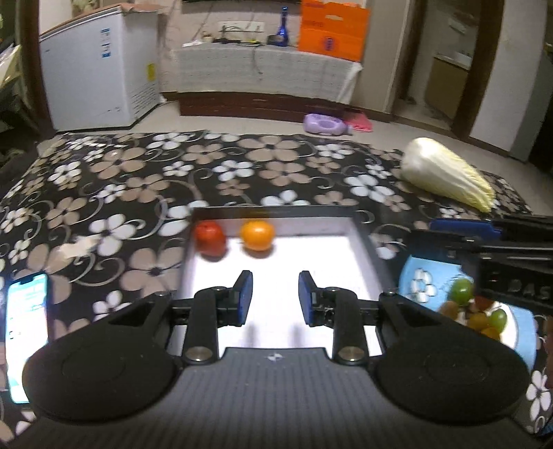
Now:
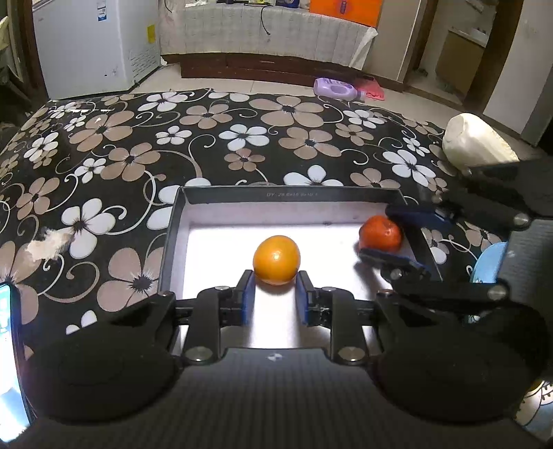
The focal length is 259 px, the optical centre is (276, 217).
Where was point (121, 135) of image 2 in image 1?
[135, 167]
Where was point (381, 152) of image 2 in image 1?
[343, 177]
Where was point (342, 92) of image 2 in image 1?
[330, 126]
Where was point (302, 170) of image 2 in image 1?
[277, 194]
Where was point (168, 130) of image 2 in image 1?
[173, 165]
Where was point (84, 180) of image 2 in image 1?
[107, 201]
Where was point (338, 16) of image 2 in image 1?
[325, 53]
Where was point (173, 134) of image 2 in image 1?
[178, 168]
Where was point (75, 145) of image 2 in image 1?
[96, 173]
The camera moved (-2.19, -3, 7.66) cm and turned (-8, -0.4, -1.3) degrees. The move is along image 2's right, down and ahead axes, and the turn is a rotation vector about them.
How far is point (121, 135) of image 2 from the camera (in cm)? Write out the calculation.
Match in image 1: (135, 167)
Lens distortion: too large to triangulate
Depth ≈ 27.8 cm
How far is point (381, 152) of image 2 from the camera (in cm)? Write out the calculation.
Match in image 1: (343, 177)
Lens distortion: too large to triangulate
Depth ≈ 30.5 cm
